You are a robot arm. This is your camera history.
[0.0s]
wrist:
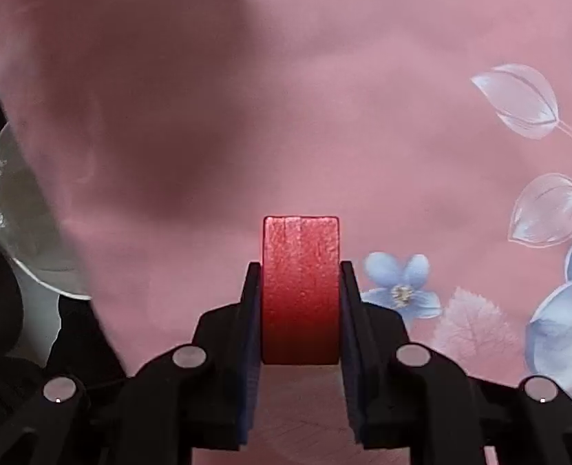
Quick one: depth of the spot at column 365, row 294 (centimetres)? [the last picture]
approx. 20.0 centimeters
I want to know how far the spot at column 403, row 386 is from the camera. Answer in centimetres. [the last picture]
approx. 7.9 centimeters
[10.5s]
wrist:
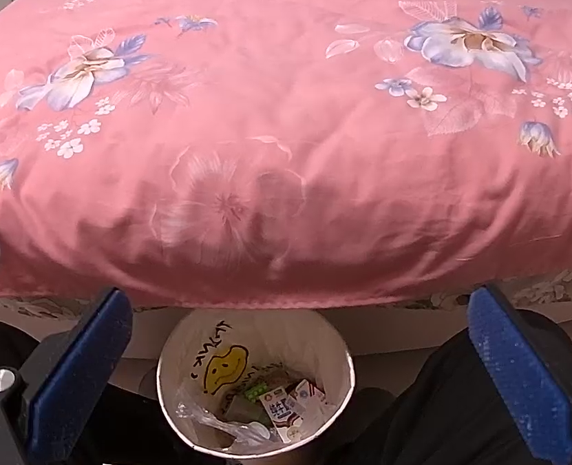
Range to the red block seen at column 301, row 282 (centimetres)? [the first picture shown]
approx. 10.9 centimeters
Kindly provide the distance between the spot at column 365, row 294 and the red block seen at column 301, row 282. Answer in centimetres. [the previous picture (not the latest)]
approx. 9.9 centimeters
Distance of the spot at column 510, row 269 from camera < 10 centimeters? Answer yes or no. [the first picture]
no
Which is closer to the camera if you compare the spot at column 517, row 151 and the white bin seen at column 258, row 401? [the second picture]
the spot at column 517, row 151
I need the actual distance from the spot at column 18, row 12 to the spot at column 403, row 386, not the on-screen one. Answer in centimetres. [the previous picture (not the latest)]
approx. 26.9 centimeters
